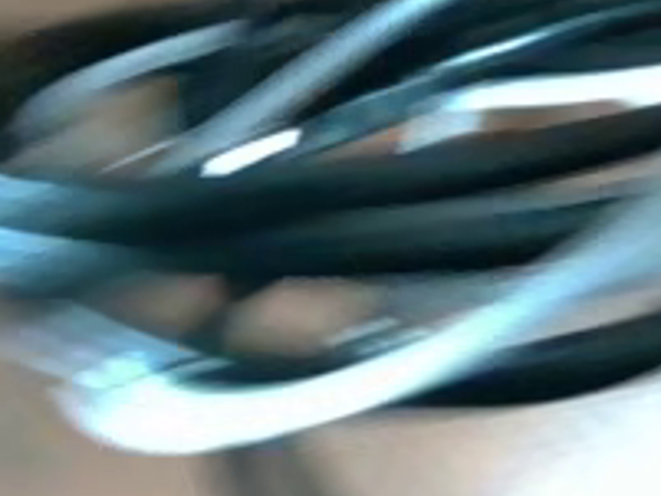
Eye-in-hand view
Point (x=540, y=83) and point (x=366, y=468): which is further from the camera?
point (x=366, y=468)
Need depth of point (x=646, y=468) from the camera.
~154 mm
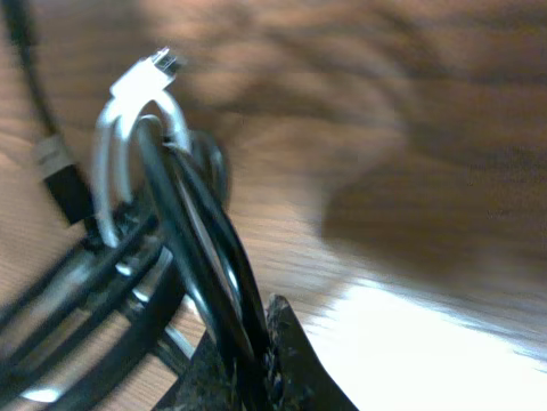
Point (x=460, y=266) and point (x=41, y=198): which is further from the camera?
point (x=41, y=198)
Need depth of point (x=111, y=129) from the camera.
~177 mm
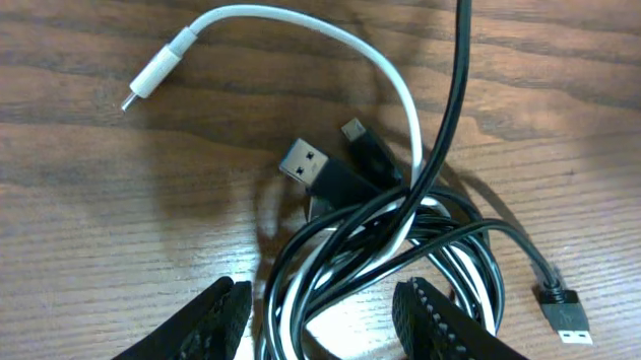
Point (x=413, y=52) and point (x=629, y=116): which is further from the camera?
point (x=629, y=116)
Need depth of point (x=448, y=60) from the camera.
~125 mm
